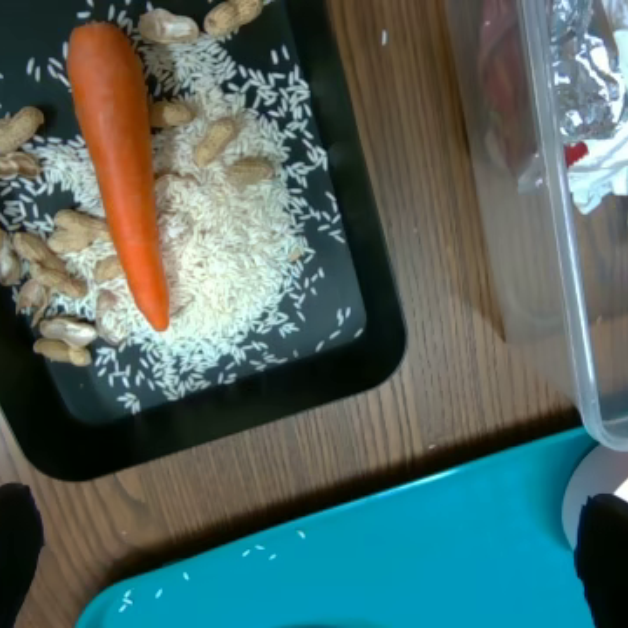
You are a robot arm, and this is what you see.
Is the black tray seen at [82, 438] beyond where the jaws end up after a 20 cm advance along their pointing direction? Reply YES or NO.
NO.
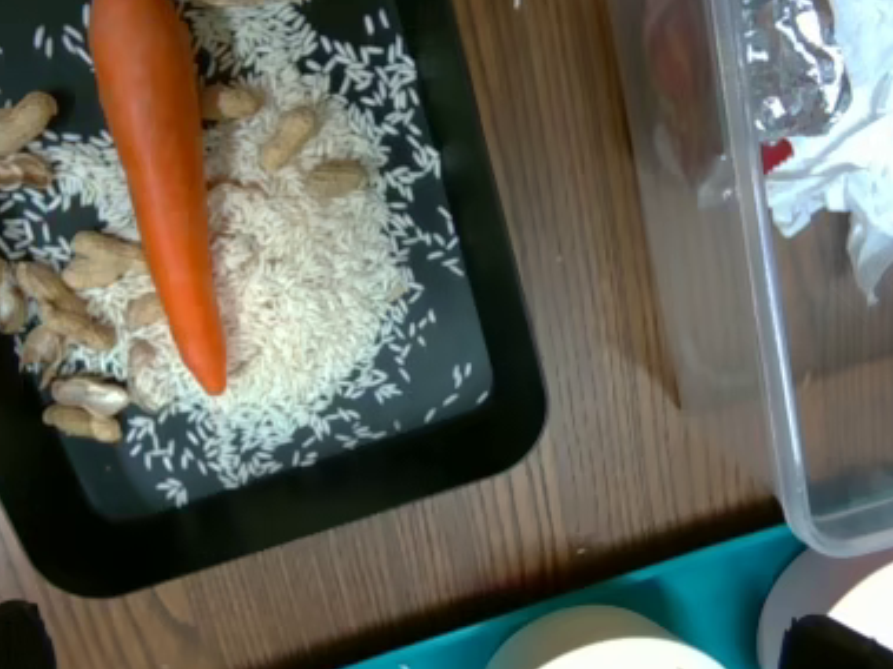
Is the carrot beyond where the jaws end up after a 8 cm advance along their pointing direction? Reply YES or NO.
YES.
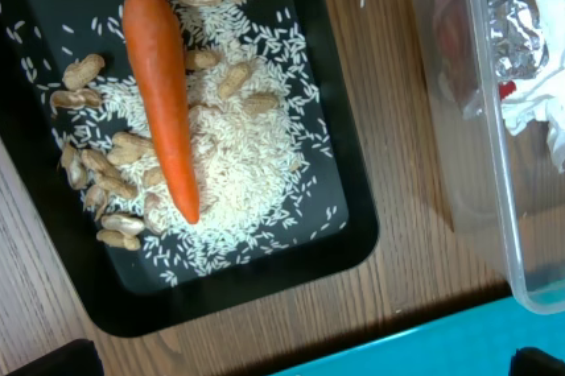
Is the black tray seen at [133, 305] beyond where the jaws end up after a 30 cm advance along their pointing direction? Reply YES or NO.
NO.
